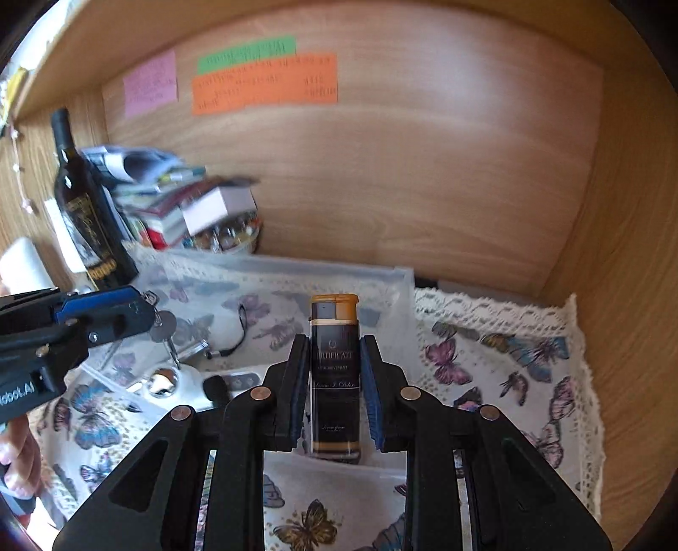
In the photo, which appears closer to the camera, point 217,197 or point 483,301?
point 483,301

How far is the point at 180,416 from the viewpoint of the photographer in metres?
0.06

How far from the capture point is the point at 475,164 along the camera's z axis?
235 millimetres

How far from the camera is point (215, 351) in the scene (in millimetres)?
227

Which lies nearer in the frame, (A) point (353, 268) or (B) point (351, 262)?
(A) point (353, 268)

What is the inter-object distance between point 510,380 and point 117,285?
0.49 m

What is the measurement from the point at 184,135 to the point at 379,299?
361 millimetres

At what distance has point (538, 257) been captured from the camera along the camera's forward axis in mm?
268

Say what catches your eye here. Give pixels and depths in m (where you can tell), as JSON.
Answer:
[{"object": "dark lighter", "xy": [334, 373], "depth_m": 0.112}, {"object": "dark wine bottle", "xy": [82, 203]}]

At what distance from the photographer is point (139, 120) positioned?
0.948 ft

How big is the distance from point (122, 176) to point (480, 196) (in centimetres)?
43.7

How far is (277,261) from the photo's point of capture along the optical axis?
228 mm

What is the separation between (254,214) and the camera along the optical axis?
13.72 inches

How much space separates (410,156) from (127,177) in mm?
345

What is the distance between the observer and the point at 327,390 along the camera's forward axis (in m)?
0.11

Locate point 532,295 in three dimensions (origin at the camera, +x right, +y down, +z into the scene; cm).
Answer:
(29.3, 2.1, 30.2)

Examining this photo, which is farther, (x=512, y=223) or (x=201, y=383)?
(x=512, y=223)

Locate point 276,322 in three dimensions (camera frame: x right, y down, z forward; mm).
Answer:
(-58, 43, 264)
